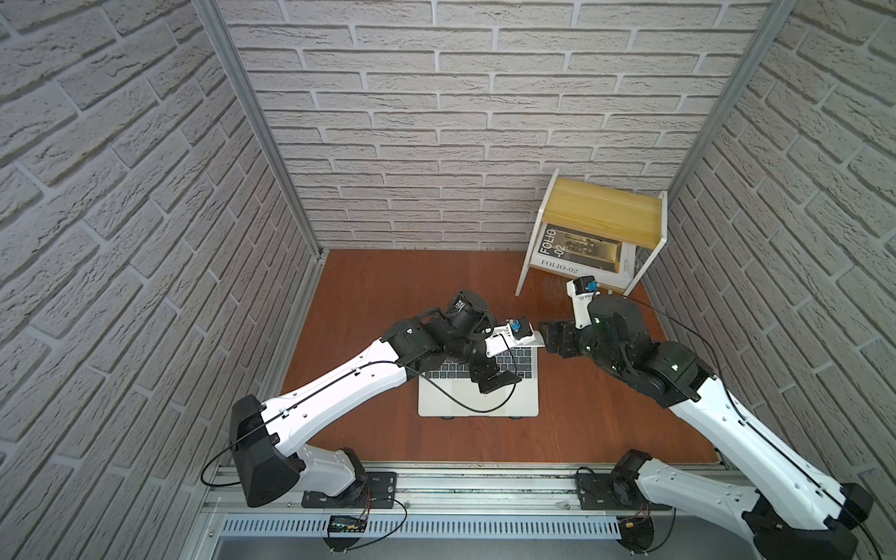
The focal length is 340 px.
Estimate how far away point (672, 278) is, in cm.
108.0
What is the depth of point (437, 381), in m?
0.860
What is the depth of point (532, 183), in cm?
105.1
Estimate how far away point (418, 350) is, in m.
0.488
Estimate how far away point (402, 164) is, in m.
1.004
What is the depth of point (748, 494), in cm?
49.5
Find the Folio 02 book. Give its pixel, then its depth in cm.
(562, 248), 96.2 cm
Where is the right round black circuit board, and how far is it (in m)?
(636, 533), 0.722 m
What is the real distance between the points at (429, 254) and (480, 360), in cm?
68.6
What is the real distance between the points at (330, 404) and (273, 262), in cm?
71.3
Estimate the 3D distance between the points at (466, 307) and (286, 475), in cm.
31.9
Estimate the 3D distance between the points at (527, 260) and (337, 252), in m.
0.698
